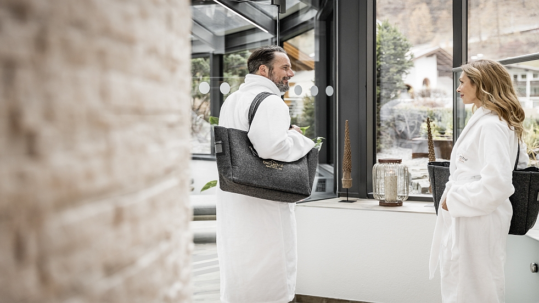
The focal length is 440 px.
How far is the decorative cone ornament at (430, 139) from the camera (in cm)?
310.9
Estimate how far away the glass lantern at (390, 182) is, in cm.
307.0
